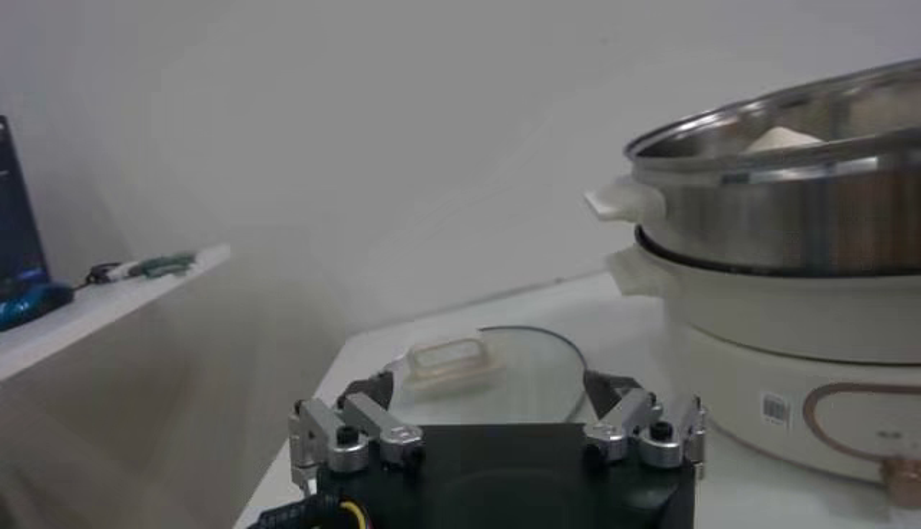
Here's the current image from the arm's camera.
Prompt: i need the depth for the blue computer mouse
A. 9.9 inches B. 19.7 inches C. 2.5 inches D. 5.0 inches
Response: B

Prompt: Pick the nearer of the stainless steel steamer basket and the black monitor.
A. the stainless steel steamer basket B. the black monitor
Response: A

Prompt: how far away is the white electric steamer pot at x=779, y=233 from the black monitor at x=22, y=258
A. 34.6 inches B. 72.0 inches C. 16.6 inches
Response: A

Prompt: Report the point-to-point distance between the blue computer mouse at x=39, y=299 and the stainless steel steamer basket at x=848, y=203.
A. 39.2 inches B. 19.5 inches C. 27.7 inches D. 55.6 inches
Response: C

